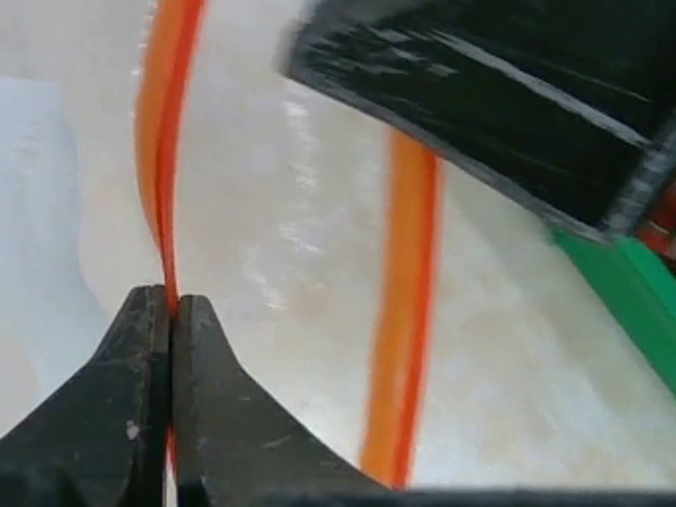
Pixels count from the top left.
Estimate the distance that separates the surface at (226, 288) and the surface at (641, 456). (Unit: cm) 22.4 centimeters.
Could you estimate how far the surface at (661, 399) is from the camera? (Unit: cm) 46.5 centimeters.
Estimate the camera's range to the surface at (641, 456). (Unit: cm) 45.8 centimeters.
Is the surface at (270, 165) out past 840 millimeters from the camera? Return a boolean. False
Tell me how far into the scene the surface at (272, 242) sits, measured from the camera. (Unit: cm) 39.2 centimeters.
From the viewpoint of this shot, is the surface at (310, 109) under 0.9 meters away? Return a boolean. True
